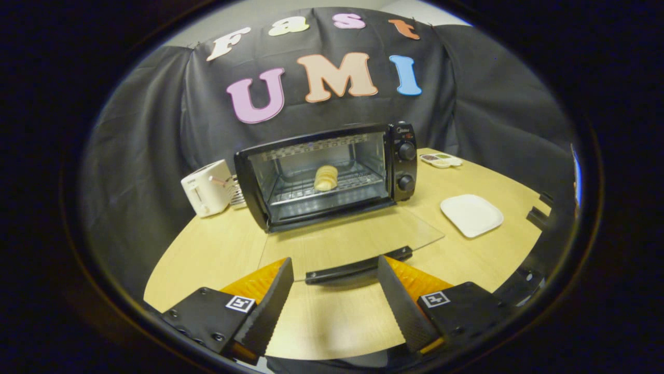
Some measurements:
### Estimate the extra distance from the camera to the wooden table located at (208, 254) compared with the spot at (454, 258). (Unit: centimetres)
about 7.5 centimeters

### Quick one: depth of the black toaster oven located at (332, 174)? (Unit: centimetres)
about 35.3 centimeters

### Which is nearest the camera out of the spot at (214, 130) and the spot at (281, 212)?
the spot at (281, 212)

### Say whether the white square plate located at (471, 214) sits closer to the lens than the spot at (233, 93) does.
yes

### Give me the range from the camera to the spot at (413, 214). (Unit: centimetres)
about 34.3 centimeters

